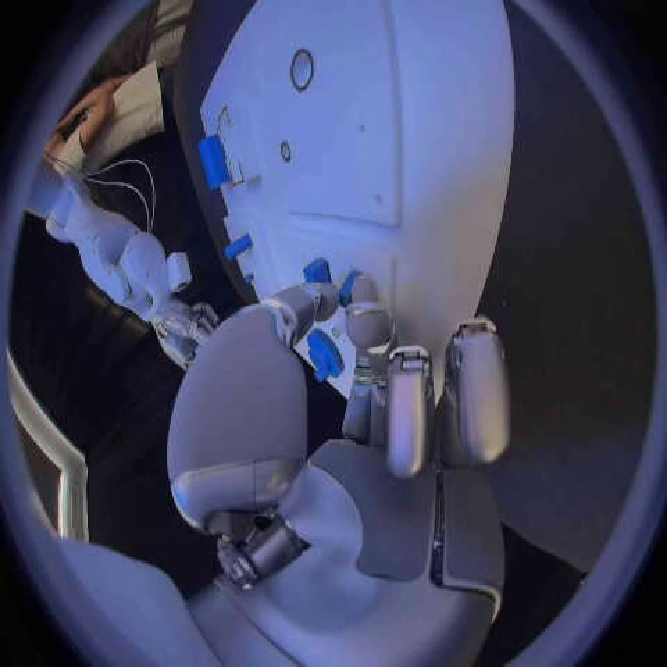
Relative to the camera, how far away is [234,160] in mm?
146

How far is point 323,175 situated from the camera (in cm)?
10.3

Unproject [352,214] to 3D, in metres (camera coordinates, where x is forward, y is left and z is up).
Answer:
(0.104, -0.010, 0.058)

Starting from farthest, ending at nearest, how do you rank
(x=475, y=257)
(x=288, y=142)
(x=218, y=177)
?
(x=218, y=177), (x=288, y=142), (x=475, y=257)

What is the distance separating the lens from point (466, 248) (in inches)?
2.96

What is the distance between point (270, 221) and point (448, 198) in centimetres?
17.8

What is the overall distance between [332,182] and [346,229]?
0.090 ft

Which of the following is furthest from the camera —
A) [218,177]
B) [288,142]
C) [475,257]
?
[218,177]

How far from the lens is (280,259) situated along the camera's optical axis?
209mm

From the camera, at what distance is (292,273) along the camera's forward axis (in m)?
0.203

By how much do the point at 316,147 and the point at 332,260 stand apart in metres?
0.067

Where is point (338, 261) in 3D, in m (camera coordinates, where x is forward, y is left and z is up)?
(0.138, -0.002, 0.044)

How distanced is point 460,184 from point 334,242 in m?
0.091

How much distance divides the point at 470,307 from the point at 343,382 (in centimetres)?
20.0

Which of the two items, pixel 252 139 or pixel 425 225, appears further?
pixel 252 139

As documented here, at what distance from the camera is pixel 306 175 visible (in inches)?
4.41

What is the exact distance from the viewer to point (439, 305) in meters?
0.101

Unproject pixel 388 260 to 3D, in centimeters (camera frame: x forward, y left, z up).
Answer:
(10.9, -3.3, 3.6)

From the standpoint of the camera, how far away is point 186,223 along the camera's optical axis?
1.509 feet

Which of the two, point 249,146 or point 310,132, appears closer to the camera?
point 310,132

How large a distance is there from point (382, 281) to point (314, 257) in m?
0.067

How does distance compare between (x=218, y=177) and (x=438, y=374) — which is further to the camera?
(x=218, y=177)

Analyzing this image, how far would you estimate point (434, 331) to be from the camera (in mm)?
113
